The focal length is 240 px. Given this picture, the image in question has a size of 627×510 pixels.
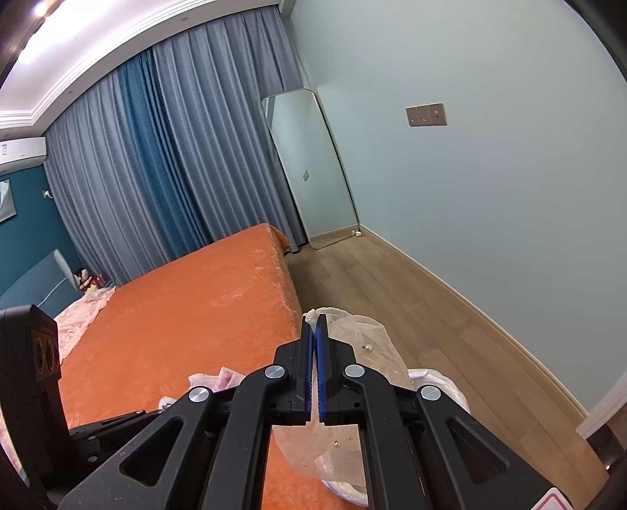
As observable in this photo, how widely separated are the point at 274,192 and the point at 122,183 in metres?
1.459

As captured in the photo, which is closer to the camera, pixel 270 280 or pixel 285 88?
pixel 270 280

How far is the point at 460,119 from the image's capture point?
2.151ft

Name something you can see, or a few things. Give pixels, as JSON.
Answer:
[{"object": "mirror", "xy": [310, 169]}]

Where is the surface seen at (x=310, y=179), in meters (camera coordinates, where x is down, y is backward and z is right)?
(-0.743, -2.061, -0.039)

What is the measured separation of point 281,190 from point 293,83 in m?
1.037

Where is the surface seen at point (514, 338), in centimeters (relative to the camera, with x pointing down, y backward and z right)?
(31.7, -73.0, 84.4)

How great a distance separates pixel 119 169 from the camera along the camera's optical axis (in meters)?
1.526

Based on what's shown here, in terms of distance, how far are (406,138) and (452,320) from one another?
3.072 feet

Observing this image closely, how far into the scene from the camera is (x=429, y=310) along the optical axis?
45.83 inches

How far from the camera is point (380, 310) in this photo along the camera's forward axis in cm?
129.2

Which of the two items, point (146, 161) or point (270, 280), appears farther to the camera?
point (146, 161)

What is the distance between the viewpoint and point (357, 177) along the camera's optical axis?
1835mm

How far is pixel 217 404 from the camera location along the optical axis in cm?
6.8

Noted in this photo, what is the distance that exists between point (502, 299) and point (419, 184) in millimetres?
686

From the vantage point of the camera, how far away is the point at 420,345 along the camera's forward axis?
3.294 feet

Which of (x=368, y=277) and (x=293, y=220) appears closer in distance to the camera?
(x=368, y=277)

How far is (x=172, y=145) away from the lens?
1.616 meters
